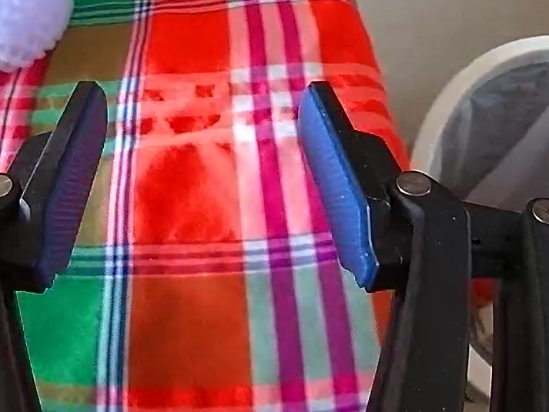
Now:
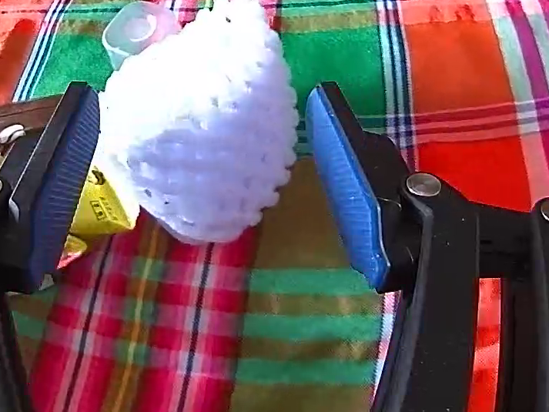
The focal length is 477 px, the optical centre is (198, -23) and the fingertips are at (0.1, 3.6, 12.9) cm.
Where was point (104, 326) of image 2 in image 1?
out of view
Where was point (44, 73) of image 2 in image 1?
out of view
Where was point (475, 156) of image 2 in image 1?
[189, 20]
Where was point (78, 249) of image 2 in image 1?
out of view
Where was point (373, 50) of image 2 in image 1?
out of view
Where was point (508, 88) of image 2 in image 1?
out of view
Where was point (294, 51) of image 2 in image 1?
out of view
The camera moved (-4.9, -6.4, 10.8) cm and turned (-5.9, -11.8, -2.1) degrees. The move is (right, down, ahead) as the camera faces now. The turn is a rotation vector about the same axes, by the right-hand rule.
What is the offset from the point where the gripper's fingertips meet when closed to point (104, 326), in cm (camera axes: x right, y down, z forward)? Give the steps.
Same point in image 1: out of view, so can't triangulate
Depth ≈ 12.3 cm
Right of the camera ≈ -3.1 cm
Down from the camera ≈ 11.4 cm
Offset = (right, down, depth) - fingertips = (-3.1, 11.4, 12.3) - (0.1, 3.6, 12.9) = (-3.2, 7.8, -0.6) cm
If I closed now, would that point be between the fingertips? no
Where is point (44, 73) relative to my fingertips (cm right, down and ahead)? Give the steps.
Same point in image 1: out of view, so can't triangulate
Depth ≈ 21.0 cm
Right of the camera ≈ -7.2 cm
Down from the camera ≈ 4.5 cm
Offset = (right, down, depth) - fingertips = (-7.2, 4.5, 21.0) - (0.1, 3.6, 12.9) = (-7.3, 0.9, 8.1) cm
If I closed now, would that point be between the fingertips? no
